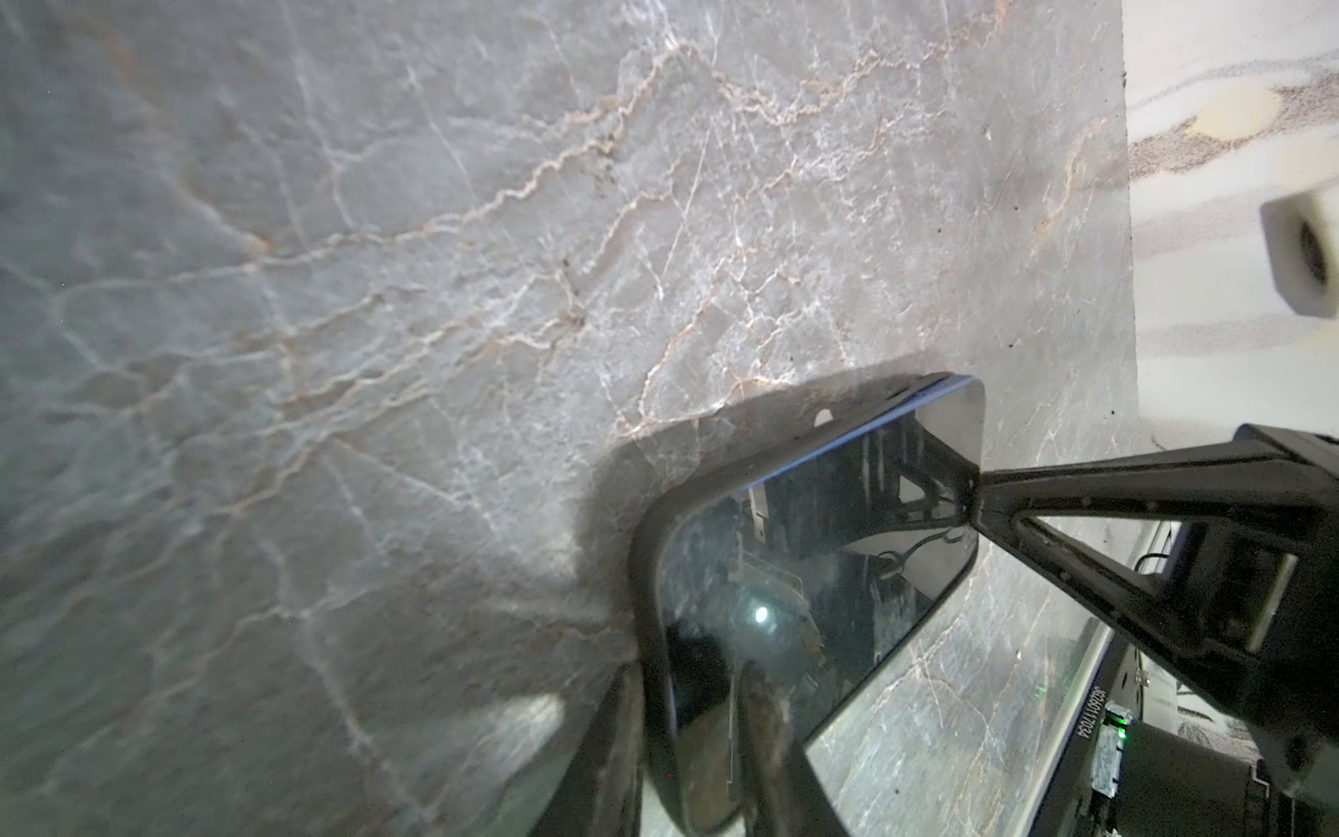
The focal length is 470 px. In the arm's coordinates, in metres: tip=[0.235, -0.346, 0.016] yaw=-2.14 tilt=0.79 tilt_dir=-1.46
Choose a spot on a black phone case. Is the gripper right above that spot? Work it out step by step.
Black phone case: at (649, 552)
Going straight down, the gripper lands at: (681, 683)
Error right in the picture ≈ -0.007 m
Error up in the picture ≈ 0.026 m
Picture right, in the arm's axes = (cos(yaw), sin(yaw)) = (cos(-2.14), sin(-2.14)) = (-0.539, -0.842)
Picture up, in the arm's axes = (-sin(yaw), cos(yaw)) = (0.842, -0.539)
Move = error right * picture right + error up * picture up = -0.007 * (-0.539, -0.842) + 0.026 * (0.842, -0.539) = (0.026, -0.008) m
Goal = tip + move = (0.235, -0.346) + (0.026, -0.008) = (0.261, -0.354) m
Distance to move = sqrt(0.026^2 + (-0.008)^2) = 0.027 m
Lined up (within 0.02 m)? 0.027 >= 0.02, so no
